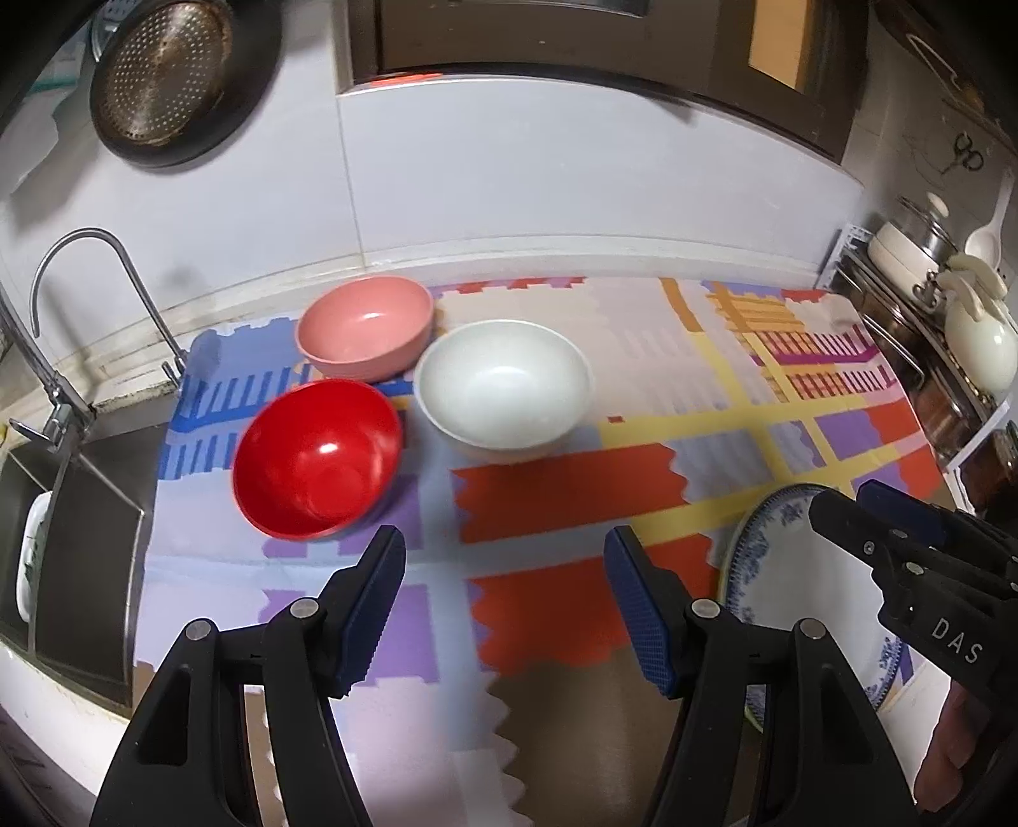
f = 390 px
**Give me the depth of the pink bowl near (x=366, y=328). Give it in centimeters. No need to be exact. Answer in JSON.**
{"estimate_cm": 36}

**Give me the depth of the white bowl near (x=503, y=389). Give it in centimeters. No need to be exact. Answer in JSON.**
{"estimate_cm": 33}

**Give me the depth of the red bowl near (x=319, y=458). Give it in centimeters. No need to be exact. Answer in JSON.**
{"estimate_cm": 27}

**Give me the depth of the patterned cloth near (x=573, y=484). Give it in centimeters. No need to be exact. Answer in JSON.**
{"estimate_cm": 29}

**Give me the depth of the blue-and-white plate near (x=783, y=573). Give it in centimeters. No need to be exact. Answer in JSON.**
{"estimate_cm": 22}

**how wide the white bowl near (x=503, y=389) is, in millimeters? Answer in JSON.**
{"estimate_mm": 122}

